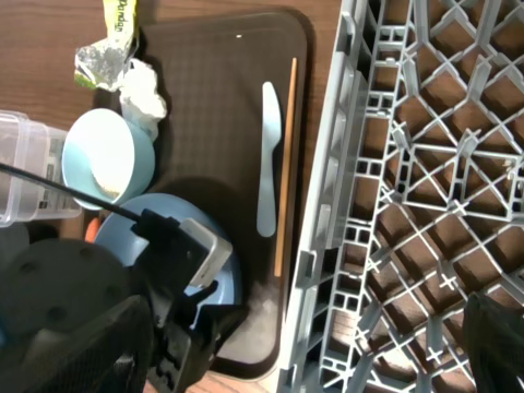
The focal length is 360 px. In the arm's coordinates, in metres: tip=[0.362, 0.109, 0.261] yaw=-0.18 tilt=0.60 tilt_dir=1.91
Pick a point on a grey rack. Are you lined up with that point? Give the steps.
Grey rack: at (334, 356)
Spot straight below the gripper: (399, 253)
Error right in the picture: about -0.064 m
Error up in the picture: about -0.103 m
Picture right, in the arm's axes = (cos(yaw), sin(yaw)) = (cos(-0.18), sin(-0.18)) = (0.984, -0.179)
Picture up, in the arm's axes = (-sin(yaw), cos(yaw)) = (0.179, 0.984)
Move = error right * picture right + error up * picture up = -0.064 * (0.984, -0.179) + (-0.103) * (0.179, 0.984) = (-0.081, -0.090) m
Target = tip + move = (0.362, 0.109) + (-0.081, -0.090) = (0.281, 0.019) m
Length of the move = sqrt((-0.081)^2 + (-0.090)^2) = 0.121 m
Lined up (within 0.02 m)? 0.121 >= 0.02, so no
